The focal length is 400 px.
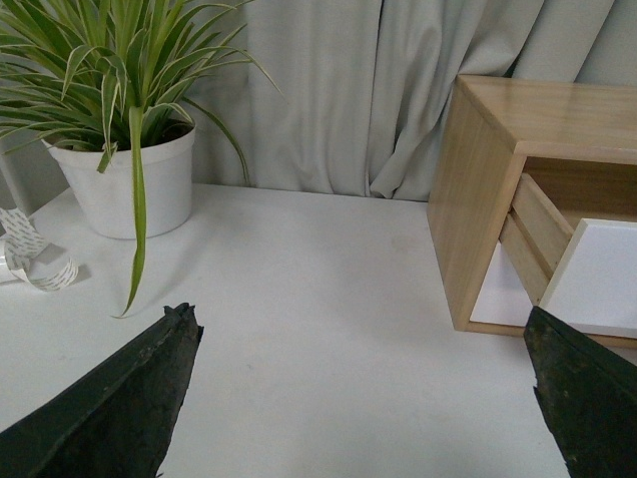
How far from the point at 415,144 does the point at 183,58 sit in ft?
1.07

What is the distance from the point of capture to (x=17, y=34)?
0.39 metres

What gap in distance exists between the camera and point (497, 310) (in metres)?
0.39

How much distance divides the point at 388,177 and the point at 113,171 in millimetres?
384

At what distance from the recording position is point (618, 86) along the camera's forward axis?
0.50m

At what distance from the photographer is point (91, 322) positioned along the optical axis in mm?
400

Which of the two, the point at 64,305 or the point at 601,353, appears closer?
the point at 601,353

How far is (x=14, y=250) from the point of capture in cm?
45.6

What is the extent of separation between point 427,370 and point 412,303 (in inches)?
3.63

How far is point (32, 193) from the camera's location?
59.9 centimetres

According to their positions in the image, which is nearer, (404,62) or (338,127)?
(404,62)

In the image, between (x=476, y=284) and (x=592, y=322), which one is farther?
(x=476, y=284)

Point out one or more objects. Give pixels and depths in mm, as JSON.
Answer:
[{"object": "cabinet", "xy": [480, 197], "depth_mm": 375}]

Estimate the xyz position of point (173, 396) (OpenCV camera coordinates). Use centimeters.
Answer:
(-3.1, 3.4, 8.6)

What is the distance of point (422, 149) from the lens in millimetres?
591

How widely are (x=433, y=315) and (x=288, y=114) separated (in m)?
0.36

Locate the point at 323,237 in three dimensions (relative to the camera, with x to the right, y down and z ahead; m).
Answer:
(0.006, -0.001, 0.557)

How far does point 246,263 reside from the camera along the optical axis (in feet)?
1.63
